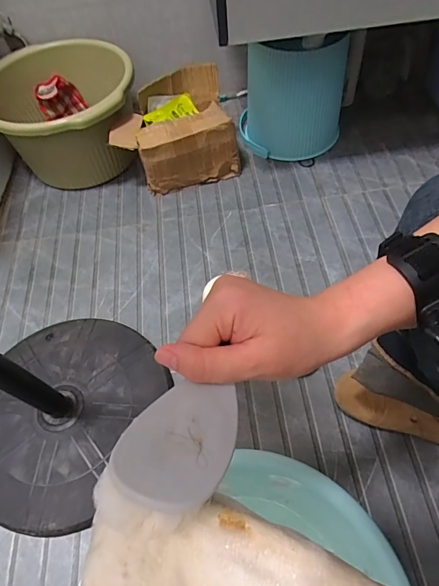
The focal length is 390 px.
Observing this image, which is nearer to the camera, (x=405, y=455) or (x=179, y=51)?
(x=405, y=455)

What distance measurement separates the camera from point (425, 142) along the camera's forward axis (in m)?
1.035

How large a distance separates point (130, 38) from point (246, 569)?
1.244 metres

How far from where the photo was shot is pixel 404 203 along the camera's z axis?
0.914 meters

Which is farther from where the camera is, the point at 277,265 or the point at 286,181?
the point at 286,181

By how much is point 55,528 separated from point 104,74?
106.4 centimetres

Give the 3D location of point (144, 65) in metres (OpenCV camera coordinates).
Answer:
(-0.215, -0.649, 1.149)

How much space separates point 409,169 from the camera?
989mm

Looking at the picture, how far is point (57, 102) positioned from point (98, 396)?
0.859 m

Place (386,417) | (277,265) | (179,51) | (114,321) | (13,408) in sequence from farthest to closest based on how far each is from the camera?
(179,51) > (277,265) > (114,321) > (13,408) > (386,417)

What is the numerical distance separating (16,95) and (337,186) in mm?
837

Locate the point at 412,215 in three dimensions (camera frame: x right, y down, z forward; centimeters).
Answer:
(17.6, -7.0, 35.3)

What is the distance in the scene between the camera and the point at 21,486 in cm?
61.4

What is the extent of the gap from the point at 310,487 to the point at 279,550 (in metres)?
0.378

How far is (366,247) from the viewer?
0.875m

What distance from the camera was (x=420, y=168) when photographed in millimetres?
984

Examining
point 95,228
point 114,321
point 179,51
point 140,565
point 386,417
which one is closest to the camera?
point 140,565

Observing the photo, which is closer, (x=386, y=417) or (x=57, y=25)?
(x=386, y=417)

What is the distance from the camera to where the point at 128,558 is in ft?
0.528

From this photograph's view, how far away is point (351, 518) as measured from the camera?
0.475 meters

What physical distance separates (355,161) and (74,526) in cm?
101.7

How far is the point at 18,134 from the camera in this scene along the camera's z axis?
34.37 inches

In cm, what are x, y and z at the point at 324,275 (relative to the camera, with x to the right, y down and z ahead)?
(22.4, -3.7, 82.8)
